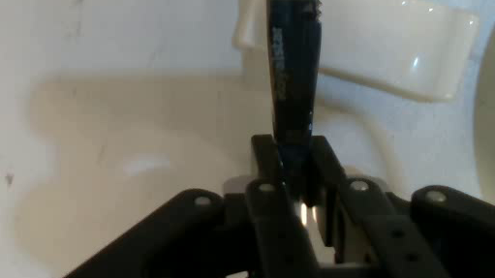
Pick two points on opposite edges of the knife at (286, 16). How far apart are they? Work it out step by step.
Physical size: about 1.4 cm
Edges: (268, 17), (319, 16)
Size in the image = sqrt((319 - 268)^2 + (17 - 16)^2) = 51 px
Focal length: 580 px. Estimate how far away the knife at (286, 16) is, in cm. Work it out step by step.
Distance = focal length * physical size / size in the image = 580 * 1.4 / 51 = 15.9 cm
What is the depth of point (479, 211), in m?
0.128
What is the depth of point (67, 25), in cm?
22.6
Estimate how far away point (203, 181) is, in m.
0.221
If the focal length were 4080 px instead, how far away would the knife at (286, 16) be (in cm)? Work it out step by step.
Distance = focal length * physical size / size in the image = 4080 * 1.4 / 51 = 112.0 cm
